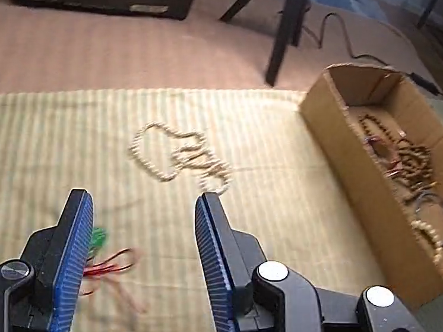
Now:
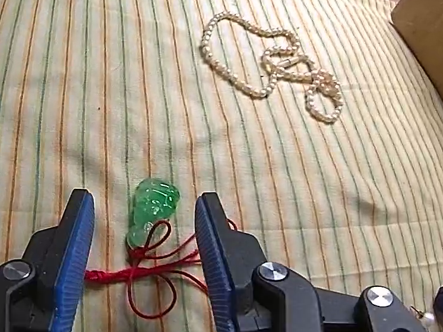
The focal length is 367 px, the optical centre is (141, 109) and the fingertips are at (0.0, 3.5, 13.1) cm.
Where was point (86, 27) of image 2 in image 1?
[62, 135]
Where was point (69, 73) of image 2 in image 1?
[50, 165]
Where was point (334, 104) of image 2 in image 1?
[223, 182]
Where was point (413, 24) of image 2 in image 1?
[312, 114]
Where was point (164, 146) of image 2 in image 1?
[101, 210]
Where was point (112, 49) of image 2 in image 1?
[76, 150]
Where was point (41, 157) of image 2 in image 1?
[33, 213]
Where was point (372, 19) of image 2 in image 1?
[280, 112]
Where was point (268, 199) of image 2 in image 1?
[160, 242]
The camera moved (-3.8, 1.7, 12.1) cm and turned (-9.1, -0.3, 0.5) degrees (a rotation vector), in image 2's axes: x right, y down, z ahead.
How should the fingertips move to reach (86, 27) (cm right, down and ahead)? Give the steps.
In image 1: (62, 135)
Lens distortion: too large to triangulate
Estimated depth: about 18.1 cm
Right of the camera = (x - centre x) * depth / focal length = (86 - 141) * 18.1 / 367 = -2.7 cm
Down from the camera = (y - centre y) * depth / focal length = (27 - 109) * 18.1 / 367 = -4.0 cm
Offset = (right, down, depth) - fingertips = (-2.7, -4.0, 18.1) - (0.0, 3.5, 13.1) = (-2.7, -7.5, 5.0) cm
If I closed now, would that point be between the fingertips? no
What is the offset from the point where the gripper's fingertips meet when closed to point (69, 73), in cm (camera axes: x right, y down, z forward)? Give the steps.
In image 1: (50, 165)
Lens distortion: too large to triangulate
Estimated depth: about 16.3 cm
Right of the camera = (x - centre x) * depth / focal length = (69 - 141) * 16.3 / 367 = -3.2 cm
Down from the camera = (y - centre y) * depth / focal length = (73 - 109) * 16.3 / 367 = -1.6 cm
Offset = (right, down, depth) - fingertips = (-3.2, -1.6, 16.3) - (0.0, 3.5, 13.1) = (-3.2, -5.1, 3.2) cm
If I closed now, would that point be between the fingertips? no
